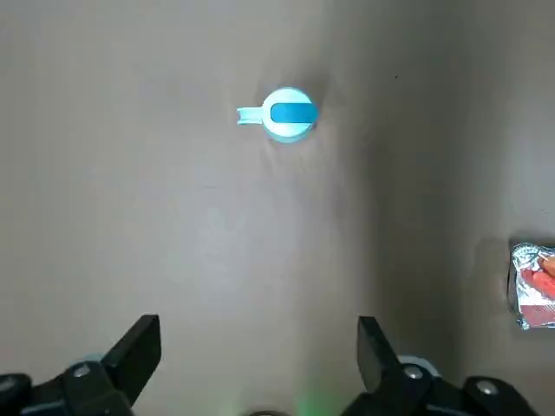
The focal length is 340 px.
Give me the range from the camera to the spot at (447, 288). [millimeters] 624 millimeters
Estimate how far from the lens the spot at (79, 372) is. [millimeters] 96 millimeters
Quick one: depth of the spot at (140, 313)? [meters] 0.652 meters
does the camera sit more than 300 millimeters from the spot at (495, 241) Yep
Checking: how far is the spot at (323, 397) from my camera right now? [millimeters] 678 millimeters
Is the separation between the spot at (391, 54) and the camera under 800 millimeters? Yep
